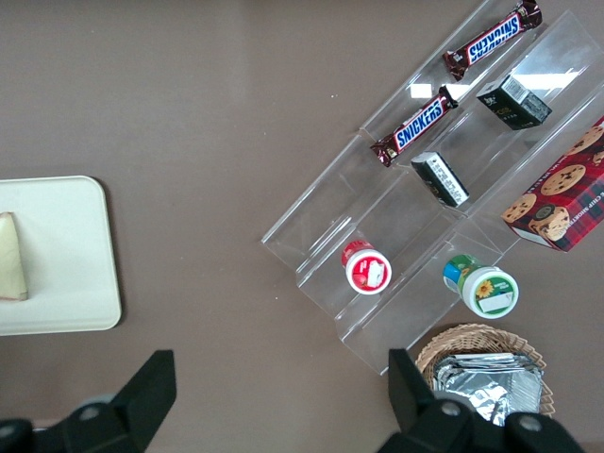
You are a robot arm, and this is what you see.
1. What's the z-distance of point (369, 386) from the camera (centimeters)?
approximately 65.4cm
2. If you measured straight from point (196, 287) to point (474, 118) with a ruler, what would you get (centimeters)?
approximately 51.6cm
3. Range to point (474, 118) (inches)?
approximately 22.4in
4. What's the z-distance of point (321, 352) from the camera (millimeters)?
approximately 643mm
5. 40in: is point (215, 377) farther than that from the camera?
nope
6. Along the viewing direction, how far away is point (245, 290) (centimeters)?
approximately 62.6cm
